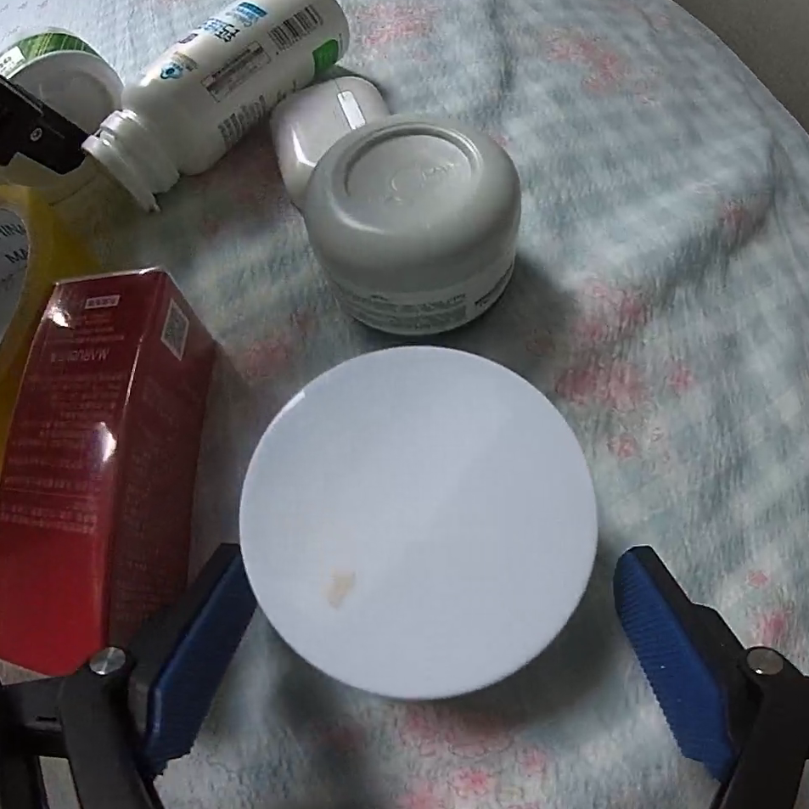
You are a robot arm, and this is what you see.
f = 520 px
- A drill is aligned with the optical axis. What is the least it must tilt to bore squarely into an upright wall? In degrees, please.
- roughly 71°
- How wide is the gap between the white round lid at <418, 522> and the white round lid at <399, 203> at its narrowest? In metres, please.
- roughly 0.020 m
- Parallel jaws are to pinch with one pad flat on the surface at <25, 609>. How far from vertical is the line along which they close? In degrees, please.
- roughly 2°
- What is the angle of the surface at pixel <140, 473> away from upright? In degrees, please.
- roughly 7°
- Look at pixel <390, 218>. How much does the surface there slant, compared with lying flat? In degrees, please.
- roughly 6°
